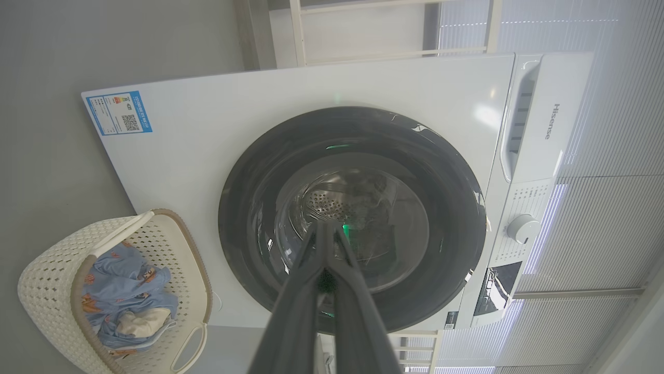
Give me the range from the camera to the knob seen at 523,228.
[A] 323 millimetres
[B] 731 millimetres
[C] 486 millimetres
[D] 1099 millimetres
C
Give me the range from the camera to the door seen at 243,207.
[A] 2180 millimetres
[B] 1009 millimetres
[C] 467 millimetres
C
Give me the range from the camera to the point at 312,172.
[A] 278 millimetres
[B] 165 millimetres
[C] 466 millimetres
C
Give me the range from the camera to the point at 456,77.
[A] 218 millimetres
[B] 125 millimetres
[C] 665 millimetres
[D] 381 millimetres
D
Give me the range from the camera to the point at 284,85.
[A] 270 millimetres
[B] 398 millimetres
B
